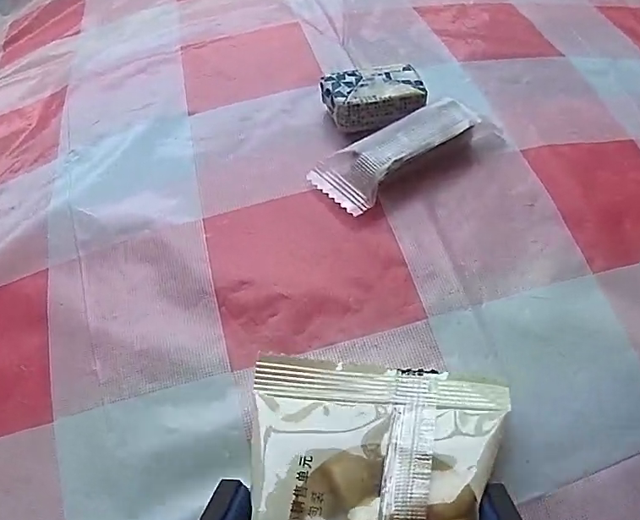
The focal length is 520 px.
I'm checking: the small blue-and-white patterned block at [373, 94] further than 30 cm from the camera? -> no
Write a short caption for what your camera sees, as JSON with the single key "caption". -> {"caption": "Small wrapped items on a red, white and pale blue checked tablecloth"}
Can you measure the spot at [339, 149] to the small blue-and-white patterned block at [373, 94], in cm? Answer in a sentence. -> The vector from the spot at [339, 149] to the small blue-and-white patterned block at [373, 94] has a length of 2.3 cm.
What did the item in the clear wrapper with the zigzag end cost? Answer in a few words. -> Can't tell its price from this.
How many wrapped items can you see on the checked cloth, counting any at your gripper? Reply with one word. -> Three
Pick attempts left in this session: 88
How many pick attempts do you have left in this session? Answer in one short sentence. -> I have 88 pick attempts left.
